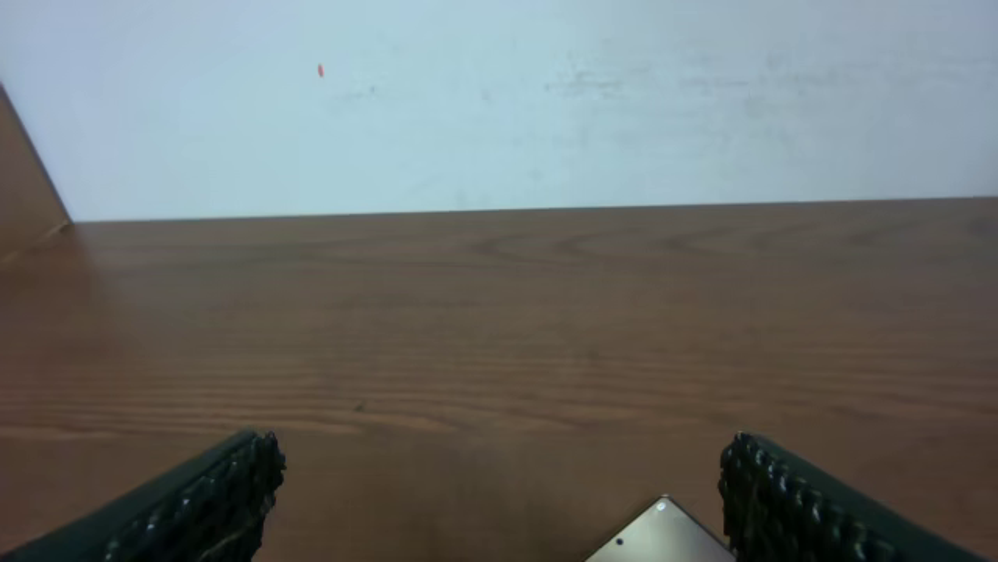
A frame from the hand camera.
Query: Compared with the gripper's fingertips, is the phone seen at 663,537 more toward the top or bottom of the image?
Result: bottom
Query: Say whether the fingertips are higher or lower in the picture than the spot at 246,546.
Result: higher
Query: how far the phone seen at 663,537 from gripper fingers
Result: ~19.4 cm
